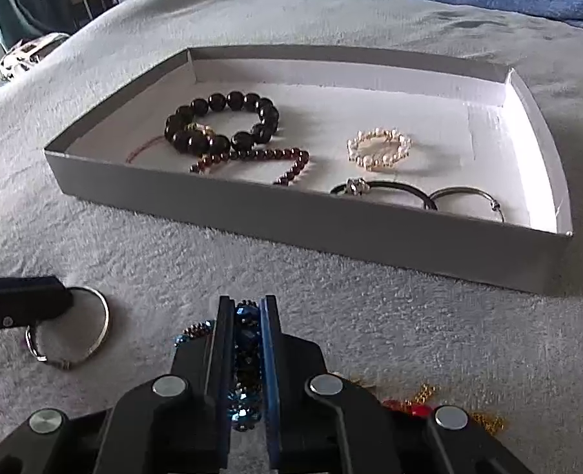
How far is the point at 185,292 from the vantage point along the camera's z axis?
17.6cm

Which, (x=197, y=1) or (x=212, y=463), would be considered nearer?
(x=212, y=463)

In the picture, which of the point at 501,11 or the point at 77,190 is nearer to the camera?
the point at 77,190

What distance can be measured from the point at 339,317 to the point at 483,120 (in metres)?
0.200

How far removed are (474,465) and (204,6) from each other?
0.750 metres

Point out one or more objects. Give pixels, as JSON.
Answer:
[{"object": "thin bands", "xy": [416, 194]}, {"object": "blue bead strand", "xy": [245, 372]}]

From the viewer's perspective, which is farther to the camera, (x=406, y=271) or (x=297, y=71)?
(x=297, y=71)

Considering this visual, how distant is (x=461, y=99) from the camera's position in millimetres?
285

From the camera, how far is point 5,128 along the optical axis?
1.075 feet

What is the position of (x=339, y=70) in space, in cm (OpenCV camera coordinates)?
(4.2, -13.6, 30.6)

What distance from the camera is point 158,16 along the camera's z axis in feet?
1.909

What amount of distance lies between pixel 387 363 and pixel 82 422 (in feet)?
0.369

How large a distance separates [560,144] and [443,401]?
0.231 meters

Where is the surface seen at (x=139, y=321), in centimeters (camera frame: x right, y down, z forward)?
(-6.7, 3.8, 16.5)

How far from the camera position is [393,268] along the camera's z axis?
17.8cm

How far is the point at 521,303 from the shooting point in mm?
157

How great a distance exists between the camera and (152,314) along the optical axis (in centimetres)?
16.7

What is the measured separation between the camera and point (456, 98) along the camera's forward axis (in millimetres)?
286
